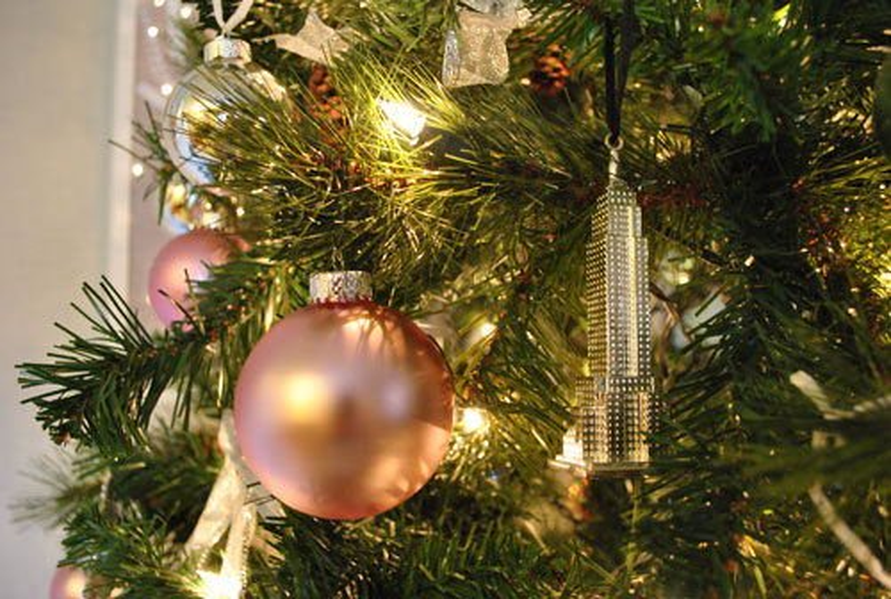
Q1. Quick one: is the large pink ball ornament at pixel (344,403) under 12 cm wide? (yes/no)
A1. yes

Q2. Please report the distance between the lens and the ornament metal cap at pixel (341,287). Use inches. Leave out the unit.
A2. 12.9

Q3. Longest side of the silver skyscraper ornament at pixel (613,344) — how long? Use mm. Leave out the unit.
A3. 105

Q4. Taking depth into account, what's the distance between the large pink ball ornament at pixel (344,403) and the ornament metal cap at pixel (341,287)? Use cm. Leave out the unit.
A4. 4.4

